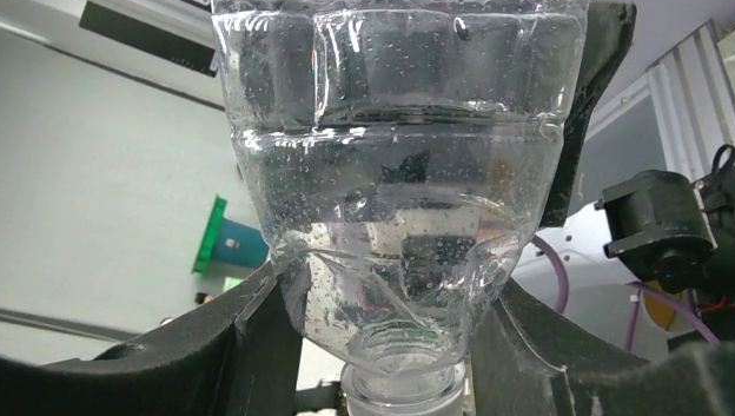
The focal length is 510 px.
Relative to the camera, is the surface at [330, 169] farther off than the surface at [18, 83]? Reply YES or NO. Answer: NO.
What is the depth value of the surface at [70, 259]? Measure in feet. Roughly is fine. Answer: 8 ft.
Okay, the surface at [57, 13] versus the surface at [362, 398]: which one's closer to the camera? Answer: The surface at [362, 398].
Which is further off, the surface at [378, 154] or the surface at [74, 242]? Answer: The surface at [74, 242].
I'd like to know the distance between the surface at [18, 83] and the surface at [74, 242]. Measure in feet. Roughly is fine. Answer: 3 ft.
